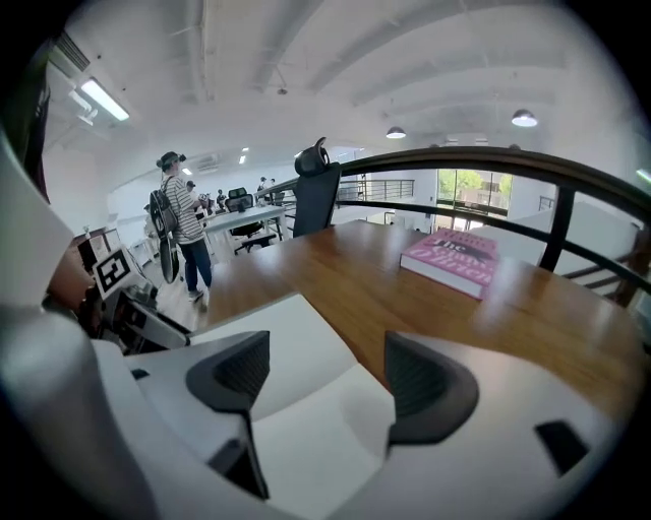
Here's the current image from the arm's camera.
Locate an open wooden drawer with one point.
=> not in frame
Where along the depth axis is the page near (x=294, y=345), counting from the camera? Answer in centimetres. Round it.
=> 16 centimeters
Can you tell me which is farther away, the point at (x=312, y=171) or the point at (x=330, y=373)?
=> the point at (x=312, y=171)
